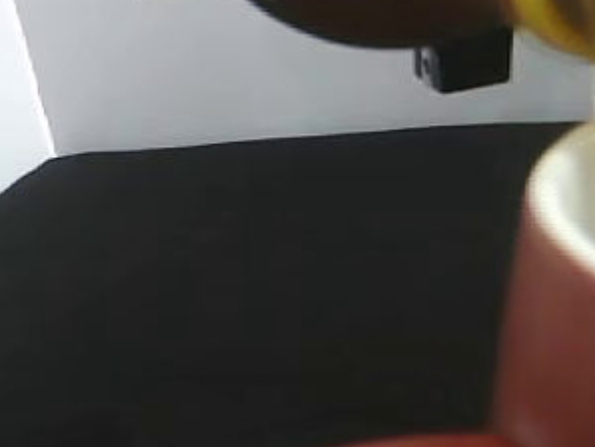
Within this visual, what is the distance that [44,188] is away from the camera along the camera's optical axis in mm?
718

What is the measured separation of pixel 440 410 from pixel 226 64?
0.407m

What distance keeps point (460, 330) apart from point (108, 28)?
1.403ft

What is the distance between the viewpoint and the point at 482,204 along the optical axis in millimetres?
568

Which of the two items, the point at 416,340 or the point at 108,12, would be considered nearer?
the point at 416,340

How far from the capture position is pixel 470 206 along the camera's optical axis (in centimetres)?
56.8

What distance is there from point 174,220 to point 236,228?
1.91 inches

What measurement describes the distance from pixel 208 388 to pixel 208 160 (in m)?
0.311

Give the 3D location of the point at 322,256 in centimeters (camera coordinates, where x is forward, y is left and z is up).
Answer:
(53.7, -1.3, -1.8)

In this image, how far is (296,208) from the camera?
1.988 feet

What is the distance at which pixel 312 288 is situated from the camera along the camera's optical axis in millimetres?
504

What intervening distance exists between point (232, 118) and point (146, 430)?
38.2 centimetres

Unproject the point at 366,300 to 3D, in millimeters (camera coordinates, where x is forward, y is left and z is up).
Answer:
(485, -33, -38)

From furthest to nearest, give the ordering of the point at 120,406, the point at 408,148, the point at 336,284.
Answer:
the point at 408,148 → the point at 336,284 → the point at 120,406

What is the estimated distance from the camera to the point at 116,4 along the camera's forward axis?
0.749 metres

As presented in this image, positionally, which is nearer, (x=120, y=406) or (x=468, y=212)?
(x=120, y=406)

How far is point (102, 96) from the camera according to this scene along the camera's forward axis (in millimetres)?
783

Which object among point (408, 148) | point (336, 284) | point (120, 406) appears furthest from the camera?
point (408, 148)

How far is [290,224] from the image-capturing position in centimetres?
58.3

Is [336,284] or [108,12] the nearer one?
[336,284]

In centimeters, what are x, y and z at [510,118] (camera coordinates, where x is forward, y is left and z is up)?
(68.3, -14.0, 6.9)

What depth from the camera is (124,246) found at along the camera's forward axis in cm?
59.3

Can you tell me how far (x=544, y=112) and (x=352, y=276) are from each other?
0.757ft
